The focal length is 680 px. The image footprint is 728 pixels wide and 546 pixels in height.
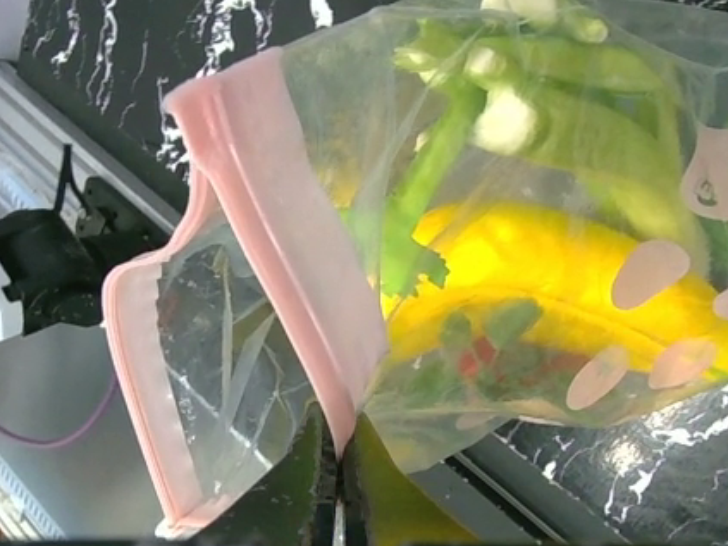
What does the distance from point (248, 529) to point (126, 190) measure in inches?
22.96

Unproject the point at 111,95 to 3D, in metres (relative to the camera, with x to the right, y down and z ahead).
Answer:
(-0.227, -0.158, 0.611)

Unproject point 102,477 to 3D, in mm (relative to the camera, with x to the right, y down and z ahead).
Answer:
(-294, 229, 730)

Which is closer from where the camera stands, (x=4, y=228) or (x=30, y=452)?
(x=4, y=228)

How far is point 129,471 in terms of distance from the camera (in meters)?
0.698

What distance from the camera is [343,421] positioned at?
4.96 inches

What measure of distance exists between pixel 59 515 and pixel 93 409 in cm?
19.7

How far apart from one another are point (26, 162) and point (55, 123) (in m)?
0.069

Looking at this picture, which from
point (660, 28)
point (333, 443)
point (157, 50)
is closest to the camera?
point (333, 443)

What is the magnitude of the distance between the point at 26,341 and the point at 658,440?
67.6 cm

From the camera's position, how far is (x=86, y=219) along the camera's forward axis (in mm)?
641

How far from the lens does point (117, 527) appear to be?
73.2cm

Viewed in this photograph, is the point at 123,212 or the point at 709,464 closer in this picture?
the point at 709,464

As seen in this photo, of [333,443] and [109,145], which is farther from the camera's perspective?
[109,145]

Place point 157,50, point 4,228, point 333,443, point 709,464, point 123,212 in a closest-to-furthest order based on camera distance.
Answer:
point 333,443 → point 709,464 → point 4,228 → point 157,50 → point 123,212

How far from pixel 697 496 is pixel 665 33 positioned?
0.257 metres

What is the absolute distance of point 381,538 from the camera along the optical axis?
7.5 centimetres

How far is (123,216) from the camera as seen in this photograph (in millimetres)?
615

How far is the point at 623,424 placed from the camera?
40.6 centimetres

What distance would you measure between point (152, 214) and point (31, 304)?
0.154 metres

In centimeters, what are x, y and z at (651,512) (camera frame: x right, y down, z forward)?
(17.6, 14.7, 40.5)

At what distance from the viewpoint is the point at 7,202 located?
2.394 ft

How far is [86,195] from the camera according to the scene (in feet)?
2.094
